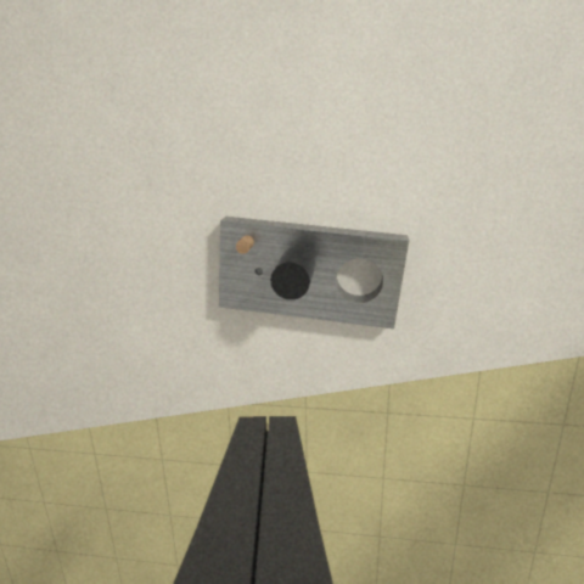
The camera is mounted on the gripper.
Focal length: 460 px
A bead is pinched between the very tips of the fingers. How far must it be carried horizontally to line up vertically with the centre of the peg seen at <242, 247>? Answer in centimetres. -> 4.2 centimeters
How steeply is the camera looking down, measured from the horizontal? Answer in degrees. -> 68 deg
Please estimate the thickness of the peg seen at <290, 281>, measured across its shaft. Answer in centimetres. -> 2.0 centimeters
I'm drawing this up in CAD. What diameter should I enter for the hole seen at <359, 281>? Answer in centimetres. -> 2.7 centimeters
